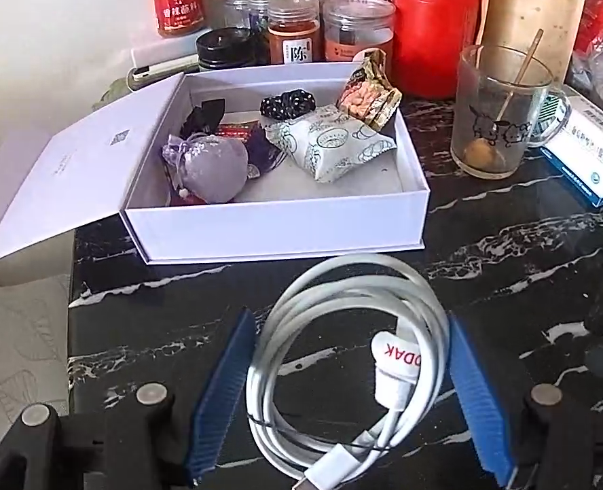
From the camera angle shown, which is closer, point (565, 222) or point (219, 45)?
point (565, 222)

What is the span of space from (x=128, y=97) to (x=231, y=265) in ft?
0.90

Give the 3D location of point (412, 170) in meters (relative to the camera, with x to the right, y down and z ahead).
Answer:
(0.088, -0.059, 0.322)

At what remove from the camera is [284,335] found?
121mm

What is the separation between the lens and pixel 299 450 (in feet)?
0.39

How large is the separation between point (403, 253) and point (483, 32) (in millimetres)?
309

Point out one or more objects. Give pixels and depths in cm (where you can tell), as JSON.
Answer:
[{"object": "coiled white cable", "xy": [350, 359]}, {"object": "black marble desk", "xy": [492, 251], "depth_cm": 32.0}, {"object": "white box", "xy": [282, 230], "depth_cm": 30.8}]

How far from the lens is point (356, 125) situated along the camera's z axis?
0.36 m

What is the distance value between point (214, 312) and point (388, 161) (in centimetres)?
21.9

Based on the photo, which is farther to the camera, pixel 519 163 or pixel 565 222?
pixel 519 163

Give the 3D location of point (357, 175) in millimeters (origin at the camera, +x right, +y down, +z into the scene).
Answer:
(52, -65, 384)

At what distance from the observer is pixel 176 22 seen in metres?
0.48

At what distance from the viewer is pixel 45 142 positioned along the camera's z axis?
0.48 m

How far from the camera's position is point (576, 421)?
0.210ft

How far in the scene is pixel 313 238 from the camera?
1.034ft

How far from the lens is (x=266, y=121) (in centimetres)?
45.8

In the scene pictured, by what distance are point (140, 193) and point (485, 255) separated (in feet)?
0.94

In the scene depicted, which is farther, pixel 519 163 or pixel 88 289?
pixel 519 163
